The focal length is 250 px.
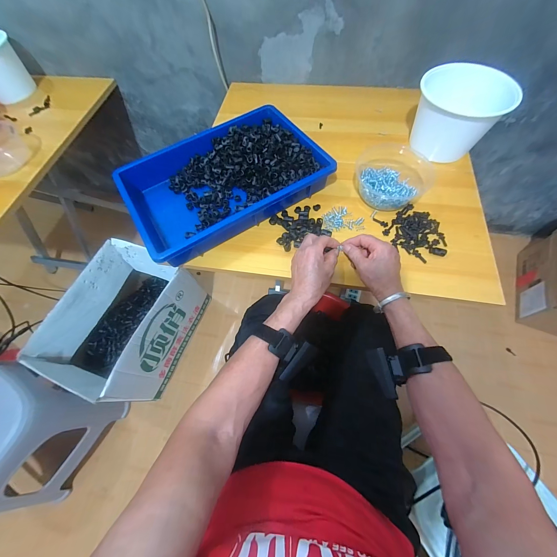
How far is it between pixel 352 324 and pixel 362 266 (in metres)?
0.150

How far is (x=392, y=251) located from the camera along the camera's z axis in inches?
14.50

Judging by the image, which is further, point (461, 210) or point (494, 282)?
point (461, 210)

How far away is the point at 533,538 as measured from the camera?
0.612 ft

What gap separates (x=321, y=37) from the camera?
59.8 cm

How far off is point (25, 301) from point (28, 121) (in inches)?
30.38

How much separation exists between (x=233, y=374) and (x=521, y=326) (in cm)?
104.6

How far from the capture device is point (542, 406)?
2.523 ft

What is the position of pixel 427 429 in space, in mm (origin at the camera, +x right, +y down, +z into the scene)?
(172, 175, 286)

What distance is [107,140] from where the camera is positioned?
98.2 centimetres

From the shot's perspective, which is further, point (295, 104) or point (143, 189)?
point (295, 104)

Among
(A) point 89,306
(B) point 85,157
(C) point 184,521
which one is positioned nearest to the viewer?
(C) point 184,521

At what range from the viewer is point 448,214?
1.541ft

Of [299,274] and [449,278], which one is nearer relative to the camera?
[299,274]

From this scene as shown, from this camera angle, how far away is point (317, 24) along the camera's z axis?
579 mm

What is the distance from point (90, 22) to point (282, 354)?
0.956 meters

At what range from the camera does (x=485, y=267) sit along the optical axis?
42.0 centimetres

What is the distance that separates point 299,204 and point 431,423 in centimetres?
40.4

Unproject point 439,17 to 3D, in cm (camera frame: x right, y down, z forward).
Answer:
(34.7, -56.2, 53.3)

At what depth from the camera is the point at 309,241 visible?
0.405 m

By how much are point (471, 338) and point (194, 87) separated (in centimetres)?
123.4

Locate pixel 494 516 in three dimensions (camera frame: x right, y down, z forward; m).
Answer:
(0.177, 0.196, 0.203)

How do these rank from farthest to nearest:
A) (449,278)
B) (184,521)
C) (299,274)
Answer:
(449,278), (299,274), (184,521)
